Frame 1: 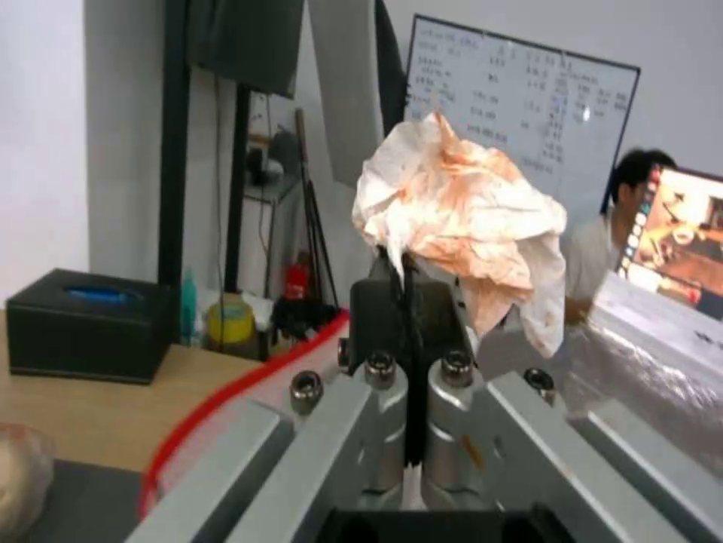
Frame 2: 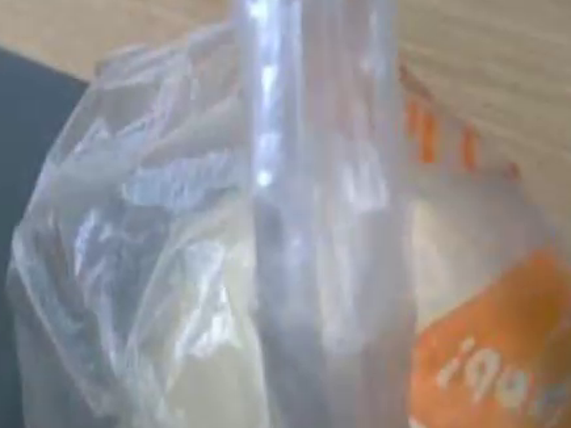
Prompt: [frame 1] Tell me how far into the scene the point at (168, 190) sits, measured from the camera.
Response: Close to 0.81m.

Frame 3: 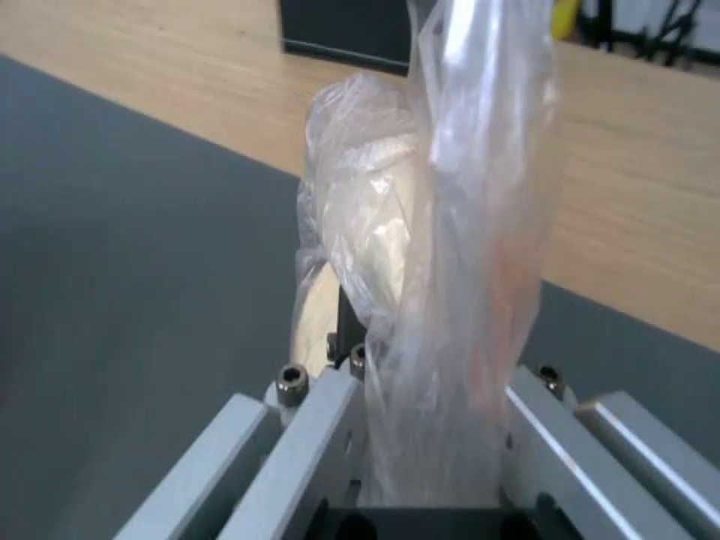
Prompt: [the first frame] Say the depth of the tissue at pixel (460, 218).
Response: The camera is 0.14m from the tissue at pixel (460, 218).

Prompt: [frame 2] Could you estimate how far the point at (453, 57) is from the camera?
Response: Looks like 0.24m.

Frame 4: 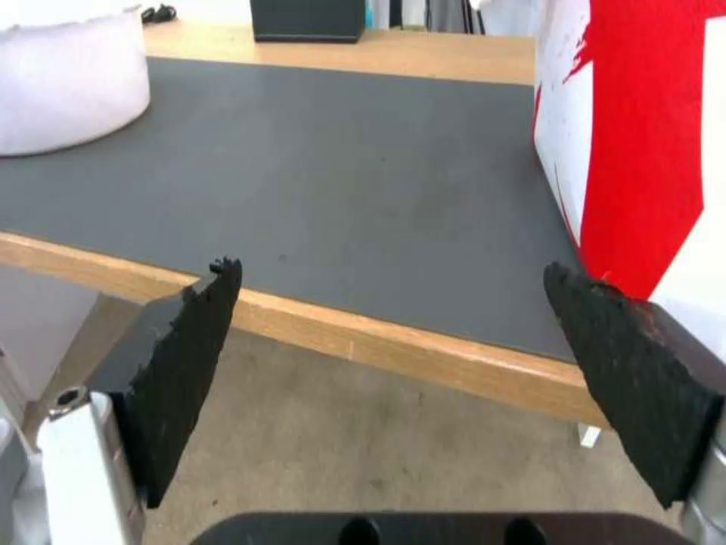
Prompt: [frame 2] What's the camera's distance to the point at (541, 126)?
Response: Somewhere near 0.22m.

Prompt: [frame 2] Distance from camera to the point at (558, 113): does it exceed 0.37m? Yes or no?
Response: No.

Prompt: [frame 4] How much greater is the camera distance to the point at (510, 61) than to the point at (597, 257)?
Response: Approximately 0.40m.

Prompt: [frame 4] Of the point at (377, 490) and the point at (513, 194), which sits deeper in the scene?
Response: The point at (377, 490) is further.

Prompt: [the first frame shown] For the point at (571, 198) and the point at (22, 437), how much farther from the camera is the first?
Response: 2.45m.

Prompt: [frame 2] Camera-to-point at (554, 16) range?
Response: That's 0.26m.

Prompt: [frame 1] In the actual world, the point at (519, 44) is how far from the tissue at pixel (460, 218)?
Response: 2.88m

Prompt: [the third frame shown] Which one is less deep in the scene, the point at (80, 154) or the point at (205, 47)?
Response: the point at (80, 154)

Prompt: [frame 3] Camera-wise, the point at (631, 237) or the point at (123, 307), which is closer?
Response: The point at (123, 307) is closer to the camera.

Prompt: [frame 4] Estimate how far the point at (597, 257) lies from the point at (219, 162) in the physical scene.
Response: Around 0.36m, point to point.

